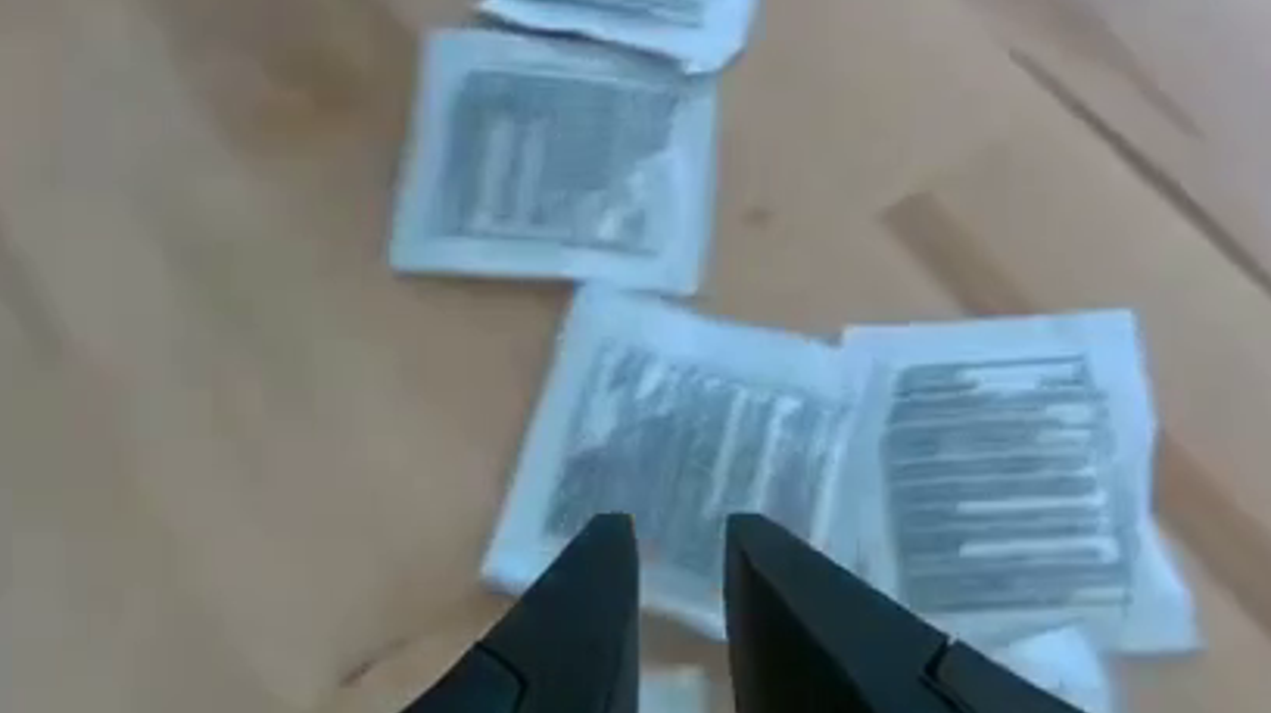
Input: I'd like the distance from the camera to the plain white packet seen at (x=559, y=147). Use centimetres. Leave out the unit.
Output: 18.7
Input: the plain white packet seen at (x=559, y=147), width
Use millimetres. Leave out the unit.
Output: 56
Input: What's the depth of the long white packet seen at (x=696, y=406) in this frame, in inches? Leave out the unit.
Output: 6.7
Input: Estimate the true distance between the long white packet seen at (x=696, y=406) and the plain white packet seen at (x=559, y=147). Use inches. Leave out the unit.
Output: 2.2
